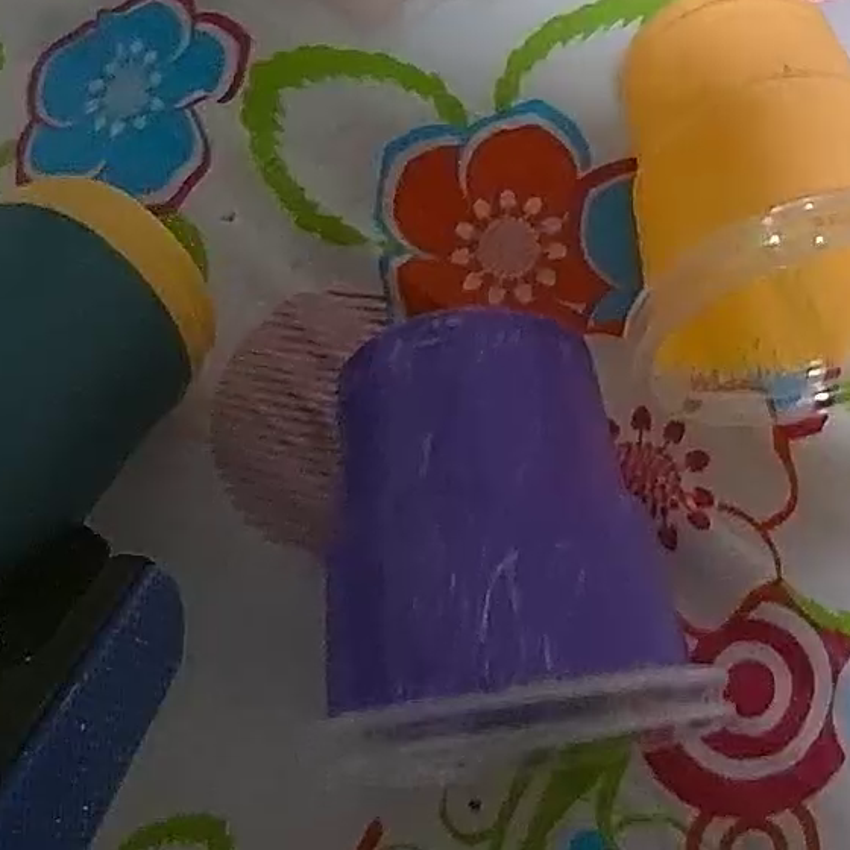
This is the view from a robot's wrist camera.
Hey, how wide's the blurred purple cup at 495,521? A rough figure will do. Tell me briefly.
roughly 6 centimetres
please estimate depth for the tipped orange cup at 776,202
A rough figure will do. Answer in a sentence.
Its depth is about 16 centimetres.
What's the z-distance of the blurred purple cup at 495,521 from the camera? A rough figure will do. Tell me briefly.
Close to 15 centimetres.
